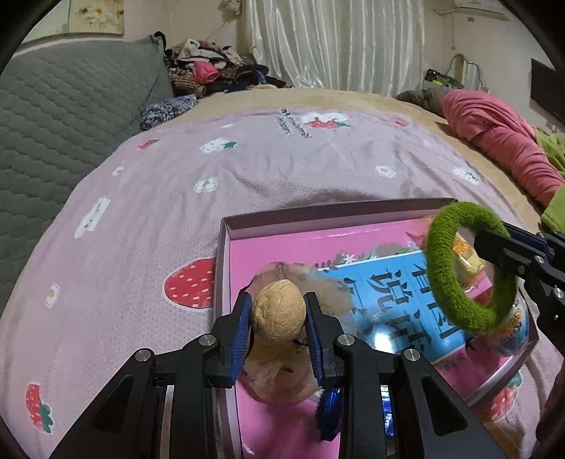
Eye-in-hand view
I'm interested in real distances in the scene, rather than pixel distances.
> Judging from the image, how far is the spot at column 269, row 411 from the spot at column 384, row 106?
I get 111.5 centimetres.
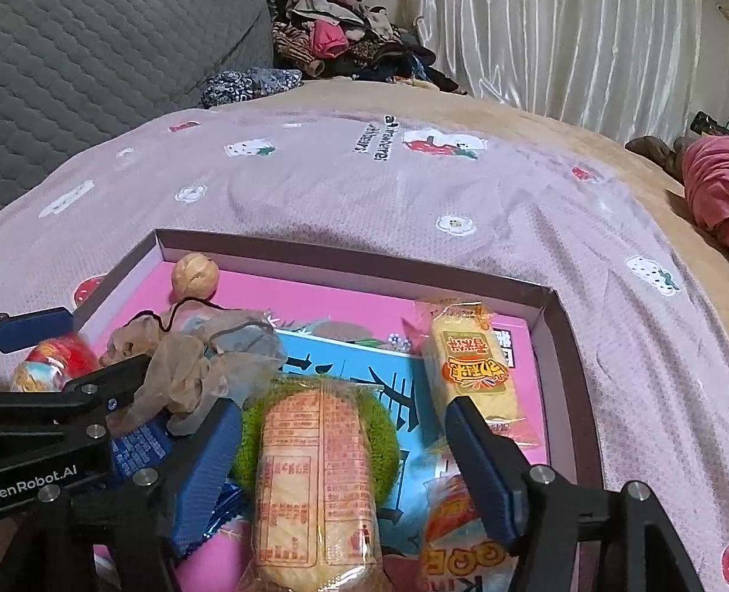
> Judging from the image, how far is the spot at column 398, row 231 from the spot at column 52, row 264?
I get 33.3 centimetres.
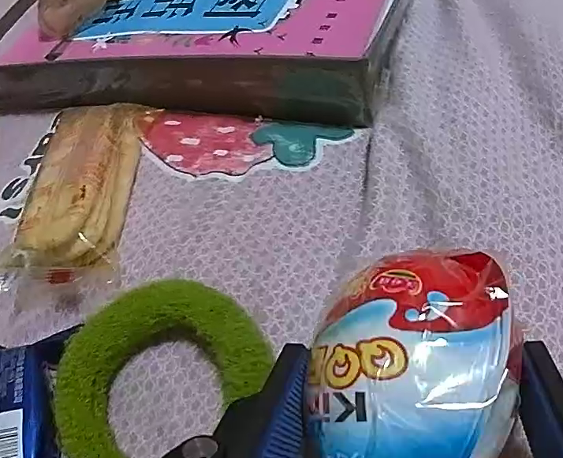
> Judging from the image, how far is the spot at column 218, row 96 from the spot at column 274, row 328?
I get 12.1 centimetres.
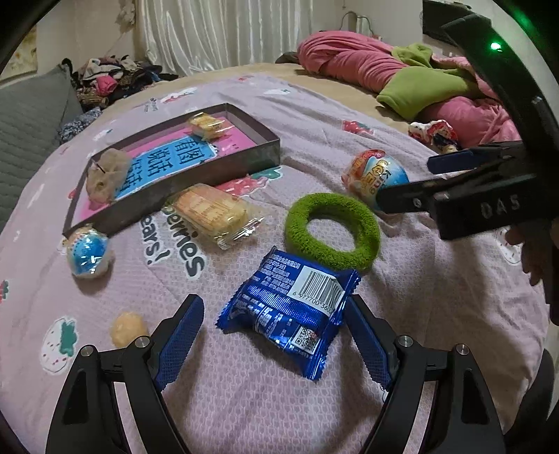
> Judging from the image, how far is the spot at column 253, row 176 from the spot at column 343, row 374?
I get 22.6 centimetres.
